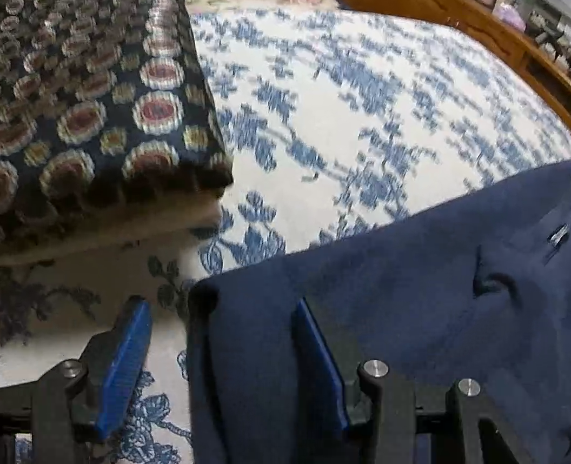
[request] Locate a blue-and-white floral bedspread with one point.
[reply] (364,103)
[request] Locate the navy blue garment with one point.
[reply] (418,303)
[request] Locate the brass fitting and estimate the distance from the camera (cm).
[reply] No brass fitting visible
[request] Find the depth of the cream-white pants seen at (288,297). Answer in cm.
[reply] No cream-white pants in this image
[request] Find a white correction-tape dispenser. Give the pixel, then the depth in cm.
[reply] White correction-tape dispenser not visible
